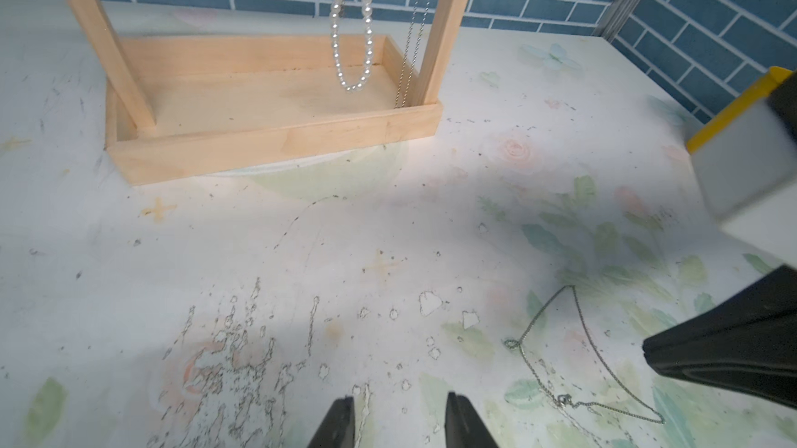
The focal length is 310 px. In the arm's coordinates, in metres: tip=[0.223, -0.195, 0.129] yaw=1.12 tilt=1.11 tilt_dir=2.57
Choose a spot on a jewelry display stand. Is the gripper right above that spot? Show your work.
Jewelry display stand: at (215, 104)
Where the gripper would land: (354, 434)
Gap right in the image: about -0.164 m
Gap up in the image: about 0.267 m
Image right, in the arm's axes = (cos(yaw), sin(yaw)) = (cos(1.12), sin(1.12)) = (0.436, 0.900)
Image up, in the arm's axes = (-sin(yaw), cos(yaw)) = (-0.900, 0.436)
Move = gap right * image right + gap up * image up = -0.164 * (0.436, 0.900) + 0.267 * (-0.900, 0.436) = (-0.312, -0.031) m
New position = tip + move = (0.223, -0.195) + (-0.312, -0.031) = (-0.089, -0.226) m
Length of the move = sqrt((-0.312)^2 + (-0.031)^2) = 0.314 m
Lined up (within 0.02 m)? 0.314 >= 0.02, so no
